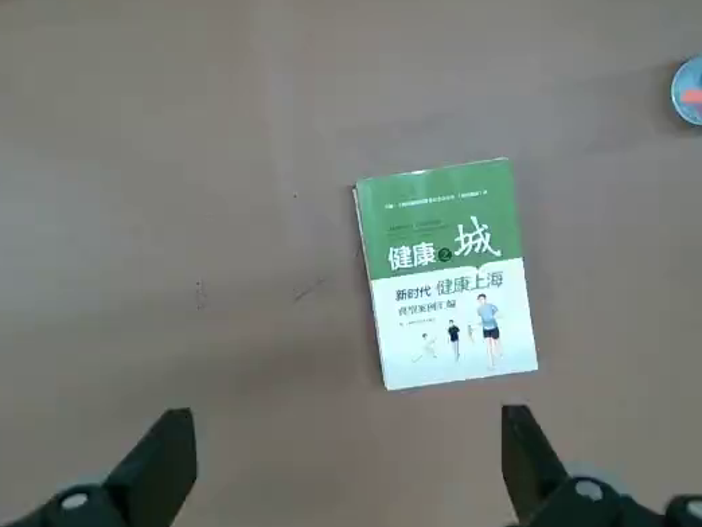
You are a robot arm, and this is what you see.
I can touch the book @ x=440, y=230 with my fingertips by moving 73 millimetres to the right, 1 millimetre up and 430 millimetres forward.
